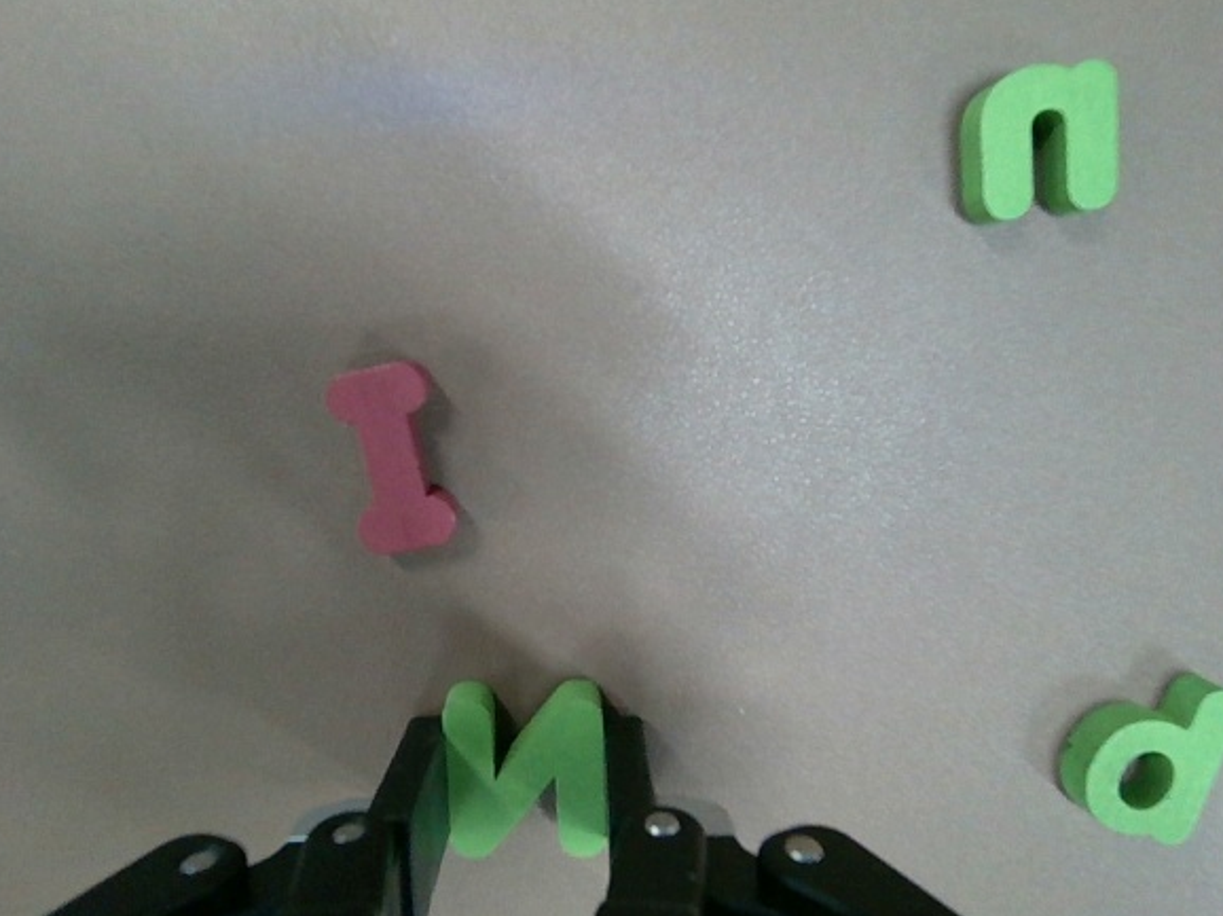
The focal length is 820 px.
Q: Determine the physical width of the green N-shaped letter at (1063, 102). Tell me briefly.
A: The green N-shaped letter at (1063, 102): about 2.5 cm.
